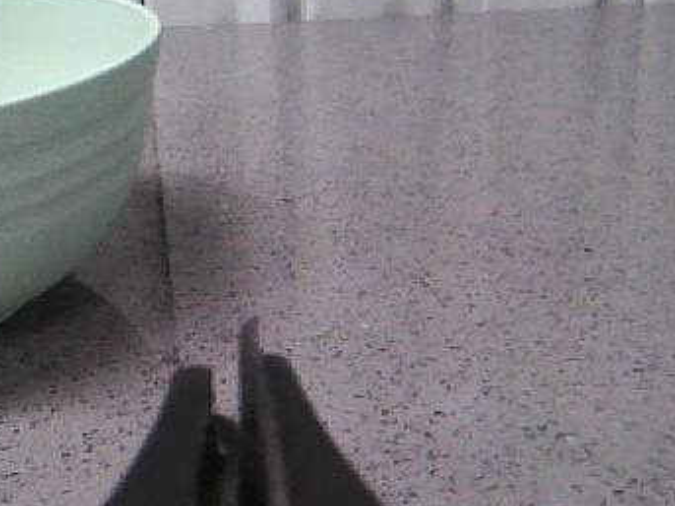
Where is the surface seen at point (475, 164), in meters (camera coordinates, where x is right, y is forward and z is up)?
(0.064, 0.467, 0.042)

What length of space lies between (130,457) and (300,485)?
19.5cm

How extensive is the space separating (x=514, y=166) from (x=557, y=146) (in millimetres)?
36

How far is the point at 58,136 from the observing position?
0.27m

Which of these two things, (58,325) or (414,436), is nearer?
(414,436)

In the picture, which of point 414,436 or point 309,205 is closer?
point 414,436

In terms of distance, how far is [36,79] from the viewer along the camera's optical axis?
0.40m

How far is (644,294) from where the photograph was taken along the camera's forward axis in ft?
1.16

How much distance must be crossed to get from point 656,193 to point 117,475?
272mm

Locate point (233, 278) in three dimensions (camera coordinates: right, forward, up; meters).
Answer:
(-0.039, 0.364, -0.010)

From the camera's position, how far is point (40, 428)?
0.923 ft

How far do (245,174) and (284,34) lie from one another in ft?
0.91

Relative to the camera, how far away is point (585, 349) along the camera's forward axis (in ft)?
1.06

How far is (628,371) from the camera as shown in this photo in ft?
1.02

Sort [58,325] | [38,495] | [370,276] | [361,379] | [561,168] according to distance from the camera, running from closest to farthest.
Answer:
[38,495]
[361,379]
[58,325]
[370,276]
[561,168]

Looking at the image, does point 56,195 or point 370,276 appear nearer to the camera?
point 56,195

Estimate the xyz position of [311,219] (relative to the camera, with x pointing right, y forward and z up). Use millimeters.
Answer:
(-11, 411, 14)

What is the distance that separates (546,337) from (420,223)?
95mm

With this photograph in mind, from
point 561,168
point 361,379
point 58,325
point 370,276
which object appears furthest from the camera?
point 561,168

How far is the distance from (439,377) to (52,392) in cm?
11.9

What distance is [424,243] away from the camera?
391 millimetres

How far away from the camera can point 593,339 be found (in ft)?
1.07

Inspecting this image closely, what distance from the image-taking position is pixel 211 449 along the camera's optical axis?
0.09 meters
